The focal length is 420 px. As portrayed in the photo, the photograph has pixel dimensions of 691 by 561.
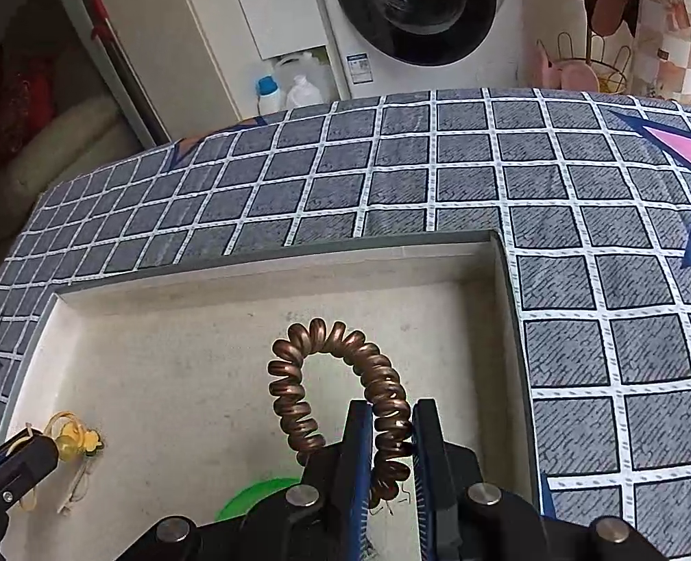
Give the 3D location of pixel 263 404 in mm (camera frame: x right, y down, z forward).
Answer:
(-39, 57, 189)

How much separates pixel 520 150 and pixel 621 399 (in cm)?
18.0

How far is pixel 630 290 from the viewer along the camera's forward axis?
174mm

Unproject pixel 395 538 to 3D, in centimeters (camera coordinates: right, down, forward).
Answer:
(1.7, 9.7, 13.8)

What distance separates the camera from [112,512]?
17.2 centimetres

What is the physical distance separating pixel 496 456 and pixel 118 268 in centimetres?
29.3

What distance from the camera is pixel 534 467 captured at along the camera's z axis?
11.3cm

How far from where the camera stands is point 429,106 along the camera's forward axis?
0.311m

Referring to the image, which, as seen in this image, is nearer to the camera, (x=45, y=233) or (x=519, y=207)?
(x=519, y=207)

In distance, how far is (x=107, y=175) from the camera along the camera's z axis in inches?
16.33

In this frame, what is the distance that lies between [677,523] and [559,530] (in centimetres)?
11.1

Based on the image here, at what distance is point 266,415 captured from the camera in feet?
0.609

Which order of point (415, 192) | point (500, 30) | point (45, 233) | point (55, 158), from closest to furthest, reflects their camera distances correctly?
point (415, 192)
point (45, 233)
point (55, 158)
point (500, 30)

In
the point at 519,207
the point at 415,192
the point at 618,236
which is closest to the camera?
the point at 618,236

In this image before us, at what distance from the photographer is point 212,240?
11.09 inches

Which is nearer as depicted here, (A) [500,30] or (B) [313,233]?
(B) [313,233]

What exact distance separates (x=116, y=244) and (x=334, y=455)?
31.0 cm

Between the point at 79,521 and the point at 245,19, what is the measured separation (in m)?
1.417

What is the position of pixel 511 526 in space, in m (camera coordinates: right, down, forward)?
(0.028, 0.043, 0.061)

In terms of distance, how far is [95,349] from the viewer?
0.248 m

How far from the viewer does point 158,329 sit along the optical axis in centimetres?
24.0

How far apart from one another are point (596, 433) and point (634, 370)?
0.036 meters

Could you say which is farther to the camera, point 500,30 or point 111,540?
point 500,30
